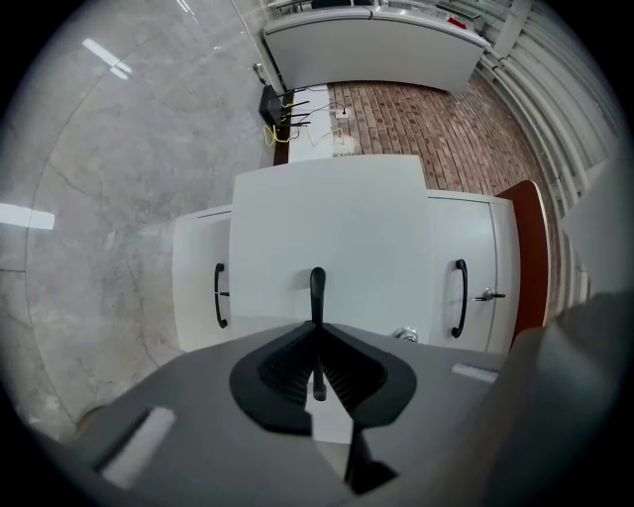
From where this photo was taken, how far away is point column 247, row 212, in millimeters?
I'd say 139 mm.

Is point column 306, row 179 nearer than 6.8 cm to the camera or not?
no

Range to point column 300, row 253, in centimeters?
About 13 cm from the camera.

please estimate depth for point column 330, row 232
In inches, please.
Close to 5 in.

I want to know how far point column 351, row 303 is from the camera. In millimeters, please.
I'd say 124 mm.

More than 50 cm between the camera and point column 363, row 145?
yes

